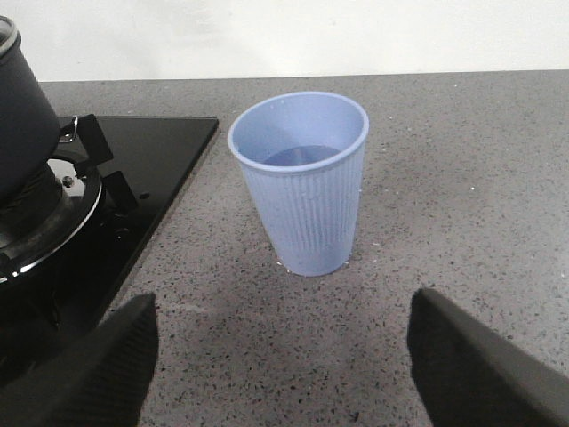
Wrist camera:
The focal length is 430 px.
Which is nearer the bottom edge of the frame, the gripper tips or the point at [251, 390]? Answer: The point at [251, 390] is nearer the bottom of the frame than the gripper tips.
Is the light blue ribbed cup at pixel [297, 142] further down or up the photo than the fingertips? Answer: The light blue ribbed cup at pixel [297, 142] is further up in the photo.
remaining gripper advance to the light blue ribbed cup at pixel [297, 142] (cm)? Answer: To be level with the light blue ribbed cup at pixel [297, 142], the gripper must still advance 17.8 cm.
